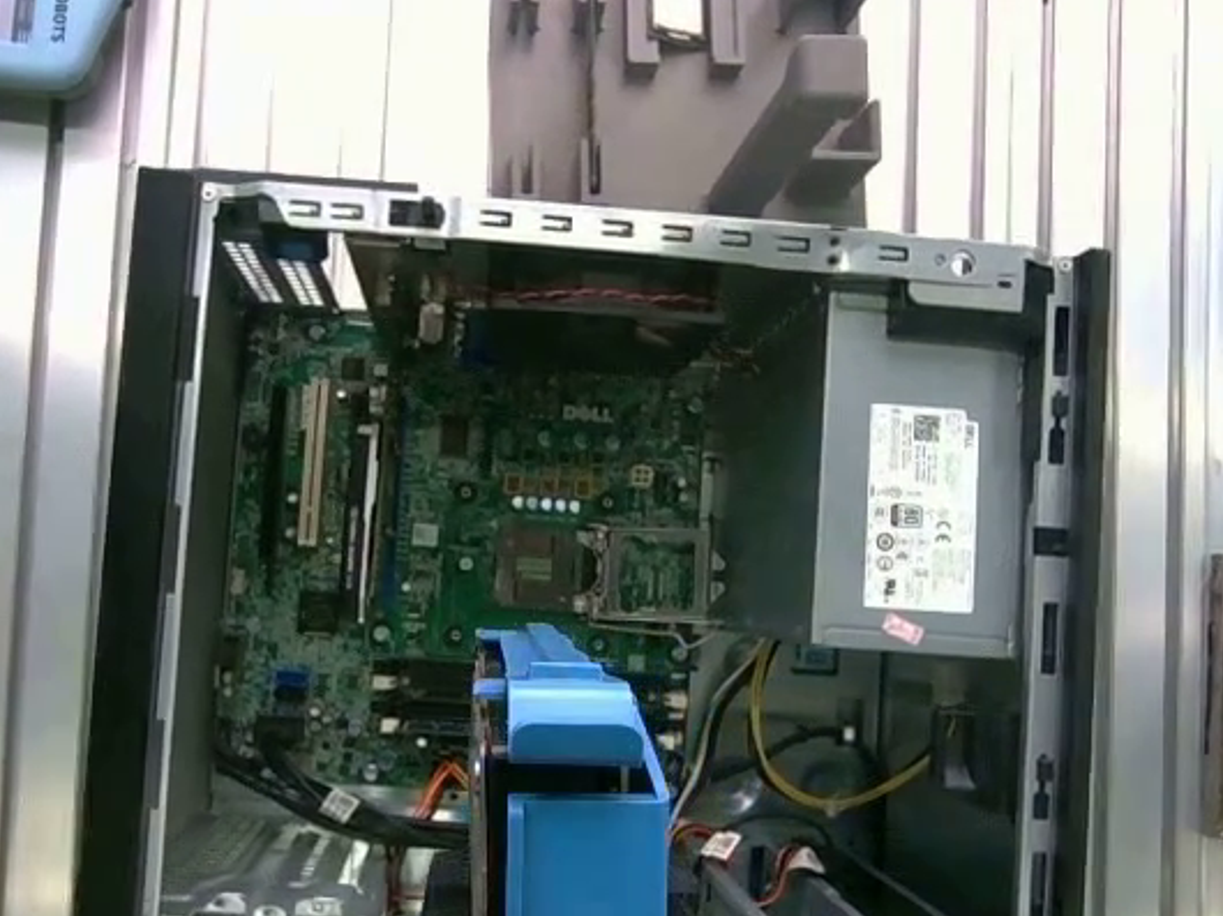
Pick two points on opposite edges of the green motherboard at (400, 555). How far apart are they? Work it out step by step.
Physical size ≈ 24.6 cm
Endpoints: (232, 542), (710, 581)
Size in pixels = √((710 − 232)² + (581 − 542)²) = 480 px
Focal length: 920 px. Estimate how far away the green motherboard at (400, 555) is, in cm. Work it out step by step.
Depth = focal length × physical size ÷ size in pixels = 920 × 24.6 ÷ 480 = 47.1 cm
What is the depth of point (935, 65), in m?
0.52
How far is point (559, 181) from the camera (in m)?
0.50
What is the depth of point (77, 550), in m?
0.49
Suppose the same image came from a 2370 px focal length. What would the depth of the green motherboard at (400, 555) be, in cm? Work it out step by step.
Depth = focal length × physical size ÷ size in pixels = 2370 × 24.6 ÷ 480 = 121.5 cm
